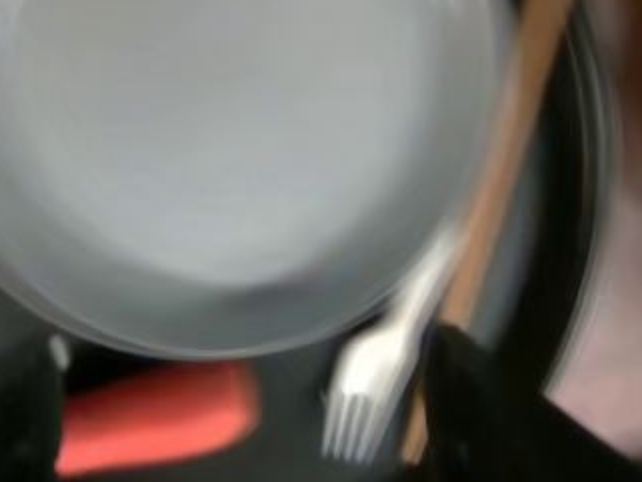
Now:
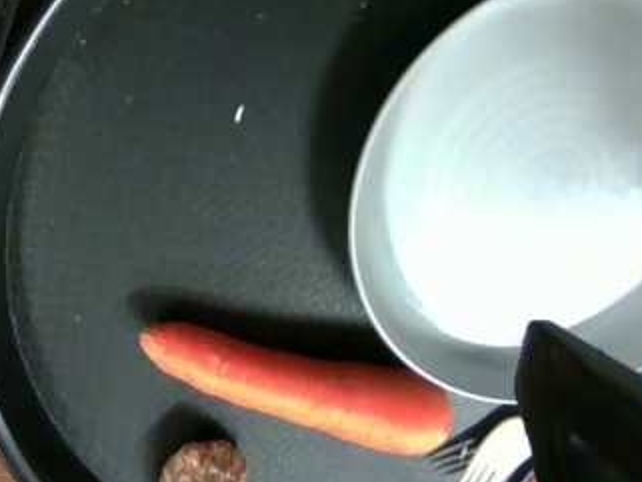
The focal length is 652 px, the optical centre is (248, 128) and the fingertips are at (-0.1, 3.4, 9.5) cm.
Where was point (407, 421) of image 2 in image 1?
[179, 421]
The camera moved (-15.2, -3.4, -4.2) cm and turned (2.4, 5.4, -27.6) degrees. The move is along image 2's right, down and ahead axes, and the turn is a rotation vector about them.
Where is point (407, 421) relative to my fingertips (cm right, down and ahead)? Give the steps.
Match in image 1: (179, 421)
Lens distortion: small
With the camera's turn undone = (179, 421) rotated by (-2.4, -5.4, 27.6) degrees = (-25, 378)
Parallax in x = -25 - 407 = -432 px
Pixels from centre = -25 - 248 = -273 px
Depth = (focal length * move right - pixels from centre * move ahead) / parallax = (652 * (-15.2) - (-273) * (-4.2)) / (-432) = (-9910.4 - 1146.6) / (-432) = -11057 / (-432) = 25.6 cm
Right of the camera = (x - centre x) * depth / focal length = (407 - 248) * 25.6 / 652 = 6.2 cm
Down from the camera = (y - centre y) * depth / focal length = (421 - 128) * 25.6 / 652 = 11.5 cm
Offset = (right, down, depth) - fingertips = (6.2, 11.5, 25.6) - (-0.1, 3.4, 9.5) = (6.3, 8.1, 16.1) cm
Between the fingers? no
